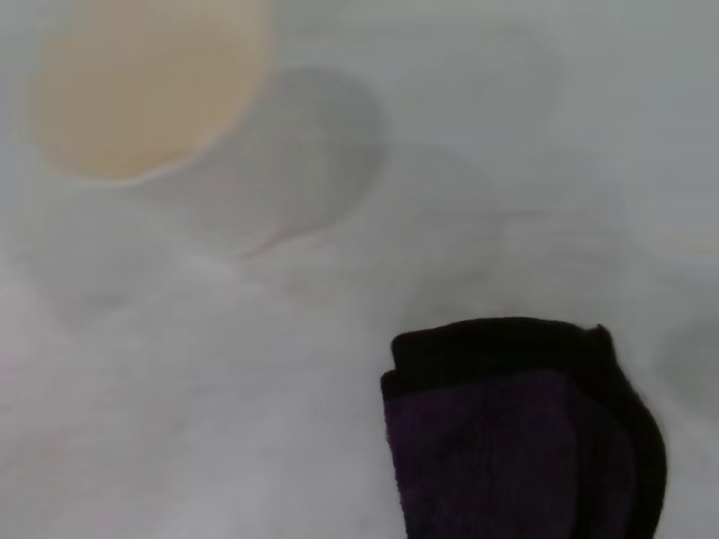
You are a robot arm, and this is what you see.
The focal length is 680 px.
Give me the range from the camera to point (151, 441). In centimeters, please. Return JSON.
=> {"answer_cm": 28.1}
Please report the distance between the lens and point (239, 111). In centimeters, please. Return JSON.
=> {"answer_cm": 31.1}
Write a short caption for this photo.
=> A folded black and purple cloth lies on a pale surface near a blurry white cup-like object.
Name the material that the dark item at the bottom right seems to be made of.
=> It seems to be made of soft fabric.
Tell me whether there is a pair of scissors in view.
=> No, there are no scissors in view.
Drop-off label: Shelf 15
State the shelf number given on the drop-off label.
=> Shelf 15
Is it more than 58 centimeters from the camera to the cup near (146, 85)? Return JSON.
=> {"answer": false}
